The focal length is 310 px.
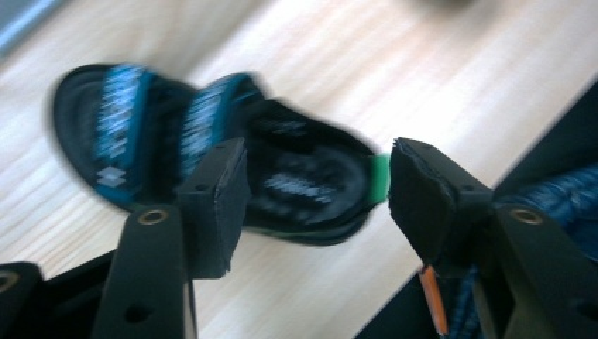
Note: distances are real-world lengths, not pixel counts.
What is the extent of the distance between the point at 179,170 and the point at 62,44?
135 millimetres

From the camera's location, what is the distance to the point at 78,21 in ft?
0.627

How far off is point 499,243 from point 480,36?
22.2cm

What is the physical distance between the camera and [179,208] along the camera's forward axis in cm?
7.5

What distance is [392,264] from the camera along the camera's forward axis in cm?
22.2

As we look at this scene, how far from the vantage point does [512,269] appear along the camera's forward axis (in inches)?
2.35

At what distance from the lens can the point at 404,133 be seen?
22.2 cm

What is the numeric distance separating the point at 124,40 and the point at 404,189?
0.196 meters

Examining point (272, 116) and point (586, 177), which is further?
point (586, 177)

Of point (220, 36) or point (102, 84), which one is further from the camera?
point (220, 36)

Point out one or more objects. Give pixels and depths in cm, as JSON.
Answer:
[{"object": "denim sleeve", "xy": [557, 191], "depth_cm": 27.1}]

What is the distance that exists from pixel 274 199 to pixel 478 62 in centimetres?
19.9

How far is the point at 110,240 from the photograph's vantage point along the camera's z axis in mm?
195

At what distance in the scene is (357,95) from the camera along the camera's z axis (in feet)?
0.710

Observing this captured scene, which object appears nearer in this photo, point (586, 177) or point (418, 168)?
point (418, 168)

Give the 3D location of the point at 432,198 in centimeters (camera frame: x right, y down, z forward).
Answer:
(3.6, 0.8, 8.3)

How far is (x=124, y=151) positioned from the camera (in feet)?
0.453

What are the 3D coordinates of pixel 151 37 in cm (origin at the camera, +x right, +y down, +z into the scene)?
(-9.6, -8.6, 19.7)
